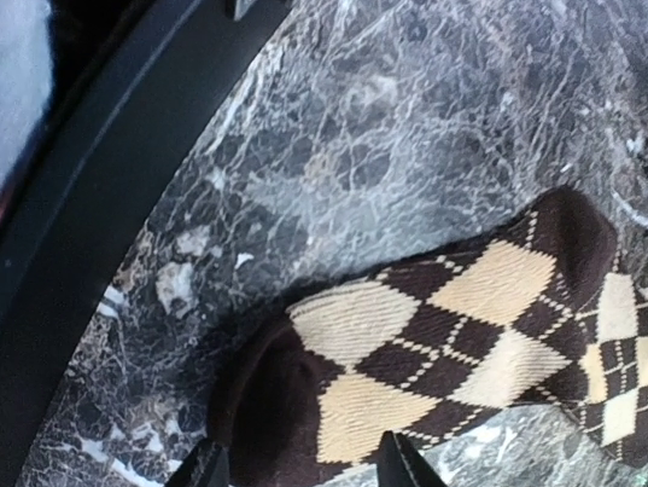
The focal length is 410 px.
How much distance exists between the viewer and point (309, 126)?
4.98 inches

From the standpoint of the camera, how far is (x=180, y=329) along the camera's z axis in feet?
0.39

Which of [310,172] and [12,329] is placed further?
[310,172]

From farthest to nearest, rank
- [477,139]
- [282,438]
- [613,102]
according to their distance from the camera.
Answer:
1. [613,102]
2. [477,139]
3. [282,438]

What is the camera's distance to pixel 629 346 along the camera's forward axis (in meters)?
0.17

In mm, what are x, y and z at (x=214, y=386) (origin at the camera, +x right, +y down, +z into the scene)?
(-35, 46, 124)

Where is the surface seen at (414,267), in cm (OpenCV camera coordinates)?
(3.0, 0.8, 13.3)

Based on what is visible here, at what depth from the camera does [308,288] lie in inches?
5.10

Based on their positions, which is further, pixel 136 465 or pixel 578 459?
pixel 578 459

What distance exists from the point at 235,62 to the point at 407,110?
0.06 metres

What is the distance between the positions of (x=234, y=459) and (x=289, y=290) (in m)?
0.06

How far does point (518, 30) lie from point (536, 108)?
0.111ft

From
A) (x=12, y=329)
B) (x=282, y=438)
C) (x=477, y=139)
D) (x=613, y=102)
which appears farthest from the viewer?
(x=613, y=102)

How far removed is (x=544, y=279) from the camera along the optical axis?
0.470 ft

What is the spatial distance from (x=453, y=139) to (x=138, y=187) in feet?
0.35

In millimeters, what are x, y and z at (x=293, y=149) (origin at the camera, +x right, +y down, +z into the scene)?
(-9, -29, 126)

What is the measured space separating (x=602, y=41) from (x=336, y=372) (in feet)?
0.66

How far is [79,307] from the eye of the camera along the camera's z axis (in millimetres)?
88

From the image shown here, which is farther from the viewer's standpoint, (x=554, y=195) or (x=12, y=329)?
(x=554, y=195)

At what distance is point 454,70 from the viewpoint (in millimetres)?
138

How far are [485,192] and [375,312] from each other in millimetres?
61

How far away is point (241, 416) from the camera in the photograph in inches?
4.53

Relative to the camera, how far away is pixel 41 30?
0.04 m
